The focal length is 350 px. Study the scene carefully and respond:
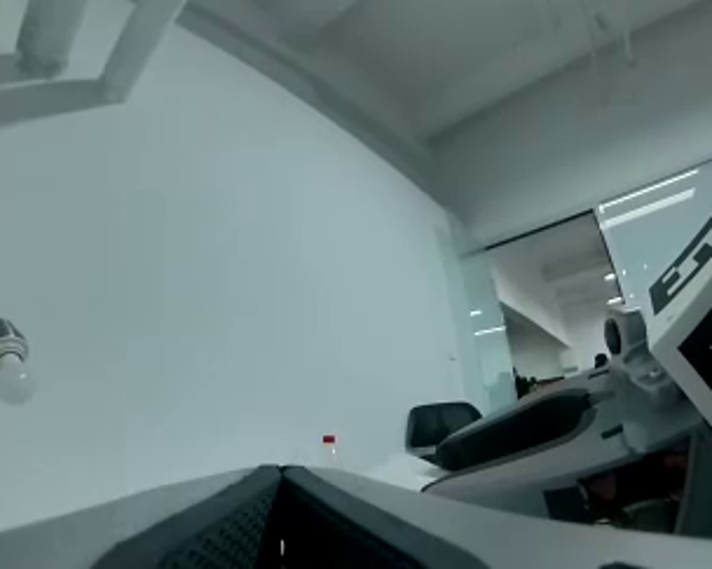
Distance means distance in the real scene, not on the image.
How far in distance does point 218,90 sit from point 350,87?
155.2cm

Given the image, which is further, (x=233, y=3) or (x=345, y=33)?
(x=345, y=33)

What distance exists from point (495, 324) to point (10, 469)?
278.2cm

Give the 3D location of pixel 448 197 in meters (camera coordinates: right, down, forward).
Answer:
(0.856, -0.788, 3.249)

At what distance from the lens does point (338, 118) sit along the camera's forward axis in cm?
223.5

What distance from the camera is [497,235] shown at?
2975 mm

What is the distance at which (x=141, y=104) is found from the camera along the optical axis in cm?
85.5

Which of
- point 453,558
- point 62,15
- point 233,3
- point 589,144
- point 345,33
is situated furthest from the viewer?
point 589,144

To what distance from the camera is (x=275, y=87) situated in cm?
144.5

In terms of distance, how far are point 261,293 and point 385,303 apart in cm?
68.9

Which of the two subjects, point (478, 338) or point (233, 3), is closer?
point (233, 3)

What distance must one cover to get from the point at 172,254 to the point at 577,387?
861mm

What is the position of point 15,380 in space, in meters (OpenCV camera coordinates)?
(-0.360, 0.105, 0.263)

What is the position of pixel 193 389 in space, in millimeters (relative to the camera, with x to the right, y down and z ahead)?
(-373, 249, 743)

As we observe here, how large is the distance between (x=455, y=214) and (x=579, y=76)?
5.419 feet

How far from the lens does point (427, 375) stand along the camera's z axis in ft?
5.541

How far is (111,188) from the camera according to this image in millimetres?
717

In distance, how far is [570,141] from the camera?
270.2 centimetres

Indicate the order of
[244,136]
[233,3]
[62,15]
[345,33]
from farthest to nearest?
[345,33] > [233,3] > [244,136] > [62,15]

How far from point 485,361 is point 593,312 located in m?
3.094

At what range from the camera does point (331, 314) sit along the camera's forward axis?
124.0 cm

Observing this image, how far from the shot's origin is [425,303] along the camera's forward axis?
1901mm

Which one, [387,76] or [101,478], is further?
[387,76]
